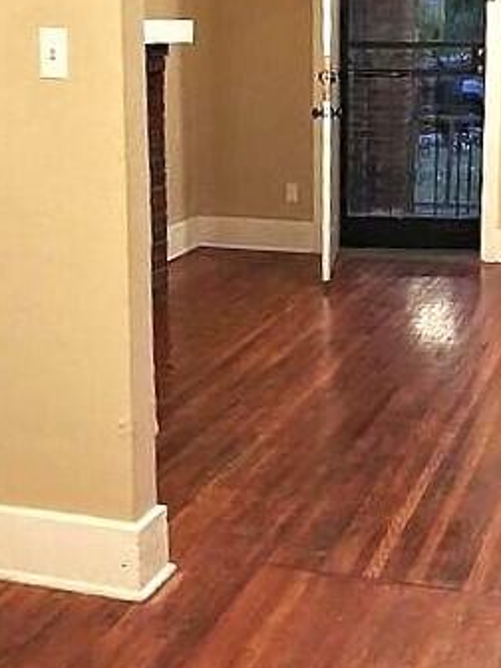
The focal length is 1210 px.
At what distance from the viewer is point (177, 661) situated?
2581mm

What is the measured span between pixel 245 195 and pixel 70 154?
458 cm

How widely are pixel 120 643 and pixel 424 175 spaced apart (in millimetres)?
5107

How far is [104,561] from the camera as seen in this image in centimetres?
286

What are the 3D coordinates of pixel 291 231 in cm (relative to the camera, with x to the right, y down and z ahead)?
(24, -61, 713)

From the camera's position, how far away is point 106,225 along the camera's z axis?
268cm

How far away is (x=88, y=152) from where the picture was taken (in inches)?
104

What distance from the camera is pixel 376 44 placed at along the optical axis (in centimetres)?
717

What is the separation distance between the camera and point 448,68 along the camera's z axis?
7.10m

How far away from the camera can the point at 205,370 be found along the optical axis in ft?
15.4

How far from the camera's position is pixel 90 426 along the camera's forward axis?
281 cm

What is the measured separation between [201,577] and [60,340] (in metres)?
0.67

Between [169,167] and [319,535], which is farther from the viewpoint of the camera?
[169,167]

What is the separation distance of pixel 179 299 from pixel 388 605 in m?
3.30

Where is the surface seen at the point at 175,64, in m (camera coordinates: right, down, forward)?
(-0.42, -1.52, 6.82)

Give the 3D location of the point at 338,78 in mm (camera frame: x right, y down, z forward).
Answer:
(506, -1463, 6869)

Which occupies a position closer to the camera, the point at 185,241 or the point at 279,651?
the point at 279,651

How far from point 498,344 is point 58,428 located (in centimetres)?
264

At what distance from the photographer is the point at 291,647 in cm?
264

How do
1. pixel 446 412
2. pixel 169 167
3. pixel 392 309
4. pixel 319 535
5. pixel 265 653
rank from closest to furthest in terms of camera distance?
pixel 265 653
pixel 319 535
pixel 446 412
pixel 392 309
pixel 169 167

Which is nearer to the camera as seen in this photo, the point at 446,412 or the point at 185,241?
the point at 446,412

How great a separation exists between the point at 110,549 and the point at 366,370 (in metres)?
2.02

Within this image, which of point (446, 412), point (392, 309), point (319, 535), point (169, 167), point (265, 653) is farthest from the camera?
point (169, 167)
